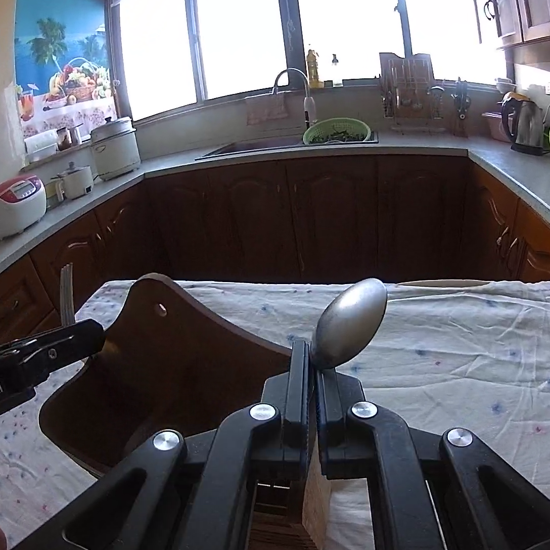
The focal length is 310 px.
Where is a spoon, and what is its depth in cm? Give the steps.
Pixel: (349, 323)
Opposite edges: (312, 363), (384, 285)
Size in the image = √((384 - 312)² + (363 - 285)²) = 106 px
Physical size ≈ 3.7 cm
Distance from the camera = focal length × physical size / size in the image = 310 × 3.7 / 106 = 10.8 cm
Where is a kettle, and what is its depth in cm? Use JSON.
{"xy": [526, 136], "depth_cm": 93.3}
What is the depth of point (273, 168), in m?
1.199
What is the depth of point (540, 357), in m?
0.259
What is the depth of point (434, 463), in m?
0.062
